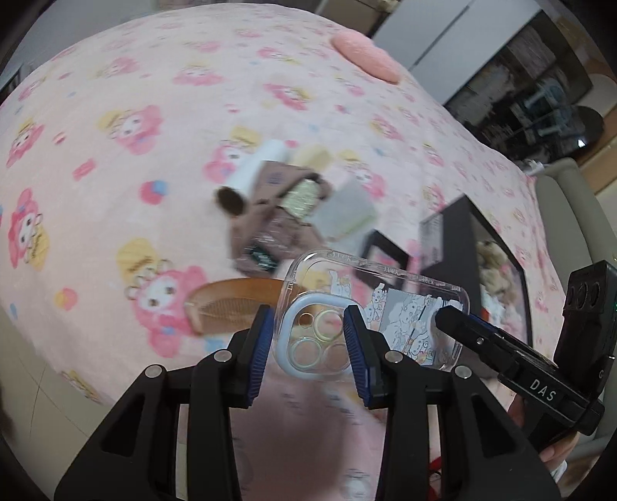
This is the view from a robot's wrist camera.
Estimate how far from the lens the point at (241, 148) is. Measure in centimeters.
About 26.9 centimeters from the camera.
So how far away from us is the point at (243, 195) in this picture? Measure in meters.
About 0.212 meters from the camera.
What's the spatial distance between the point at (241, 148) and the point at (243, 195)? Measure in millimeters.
They're about 98 millimeters apart.
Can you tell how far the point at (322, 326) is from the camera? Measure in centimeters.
12.5 centimeters, roughly.
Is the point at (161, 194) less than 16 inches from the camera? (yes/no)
yes
